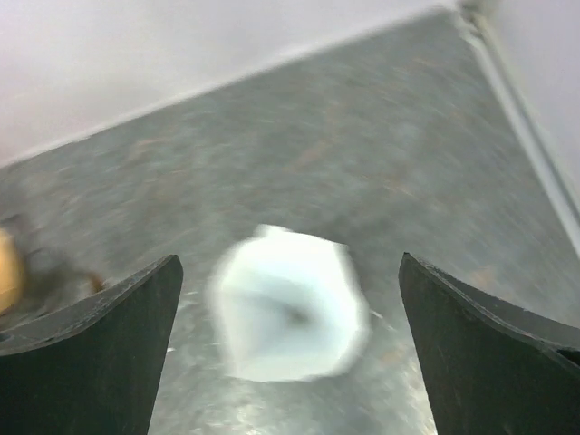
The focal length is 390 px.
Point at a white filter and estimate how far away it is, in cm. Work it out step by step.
Position in the image: (289, 307)
Edges: (284, 229), (290, 379)
Size in pixels = sqrt((290 - 284)^2 + (379 - 229)^2) = 150 px
True size ≈ 10.2 cm
Distance from the camera = focal length * true size / size in pixels = 390 * 10.2 / 150 = 26.5 cm
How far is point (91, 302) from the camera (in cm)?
9.9
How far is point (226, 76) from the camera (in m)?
0.58
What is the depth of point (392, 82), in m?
0.54
